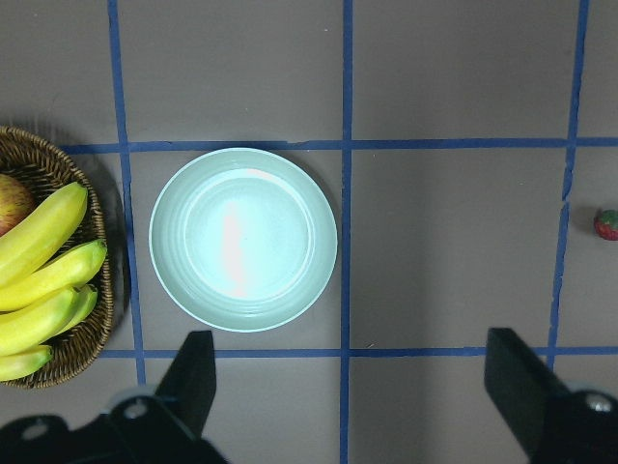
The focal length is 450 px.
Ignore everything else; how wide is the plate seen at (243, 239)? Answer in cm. 19.9
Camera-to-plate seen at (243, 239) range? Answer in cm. 49.5
